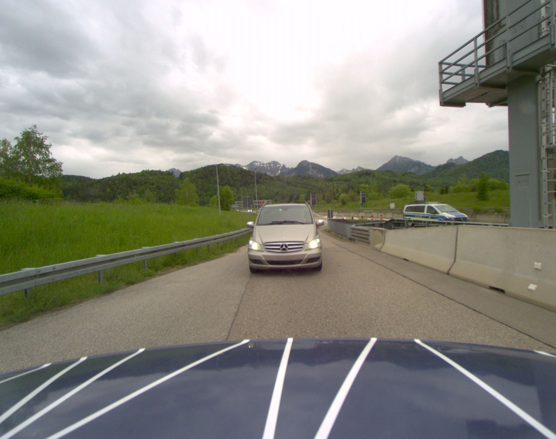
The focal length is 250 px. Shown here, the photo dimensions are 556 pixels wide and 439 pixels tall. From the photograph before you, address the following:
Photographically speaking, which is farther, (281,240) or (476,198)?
(476,198)

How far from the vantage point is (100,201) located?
30687 millimetres

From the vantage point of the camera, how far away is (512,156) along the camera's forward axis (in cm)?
620

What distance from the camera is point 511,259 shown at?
4084 mm

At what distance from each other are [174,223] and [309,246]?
36.9ft

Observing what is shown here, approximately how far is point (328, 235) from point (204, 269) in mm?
11088

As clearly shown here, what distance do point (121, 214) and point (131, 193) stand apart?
84.4ft

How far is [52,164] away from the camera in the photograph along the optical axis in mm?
33766

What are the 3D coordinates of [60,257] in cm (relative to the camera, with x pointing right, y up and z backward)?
(-598, -105, -723)

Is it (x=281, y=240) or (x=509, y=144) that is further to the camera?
(x=509, y=144)

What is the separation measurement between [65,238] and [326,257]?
8672 mm

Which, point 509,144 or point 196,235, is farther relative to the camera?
point 196,235

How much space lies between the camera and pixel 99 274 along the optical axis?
5387 millimetres

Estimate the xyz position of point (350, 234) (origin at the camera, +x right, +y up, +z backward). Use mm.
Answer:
(3958, -829, -13113)

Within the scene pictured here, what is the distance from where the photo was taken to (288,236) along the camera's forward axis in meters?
6.10

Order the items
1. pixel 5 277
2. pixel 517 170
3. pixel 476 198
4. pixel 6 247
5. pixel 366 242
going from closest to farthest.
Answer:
pixel 5 277
pixel 517 170
pixel 6 247
pixel 366 242
pixel 476 198

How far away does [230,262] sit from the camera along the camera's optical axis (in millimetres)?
8795

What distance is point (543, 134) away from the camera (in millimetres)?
5662

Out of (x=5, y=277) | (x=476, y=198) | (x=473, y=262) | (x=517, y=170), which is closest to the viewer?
(x=473, y=262)

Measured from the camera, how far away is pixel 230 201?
185 feet

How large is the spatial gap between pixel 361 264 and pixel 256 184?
147 ft

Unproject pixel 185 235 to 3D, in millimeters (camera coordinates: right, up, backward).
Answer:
(-4935, -853, -13655)

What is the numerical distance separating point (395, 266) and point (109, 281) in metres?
7.45
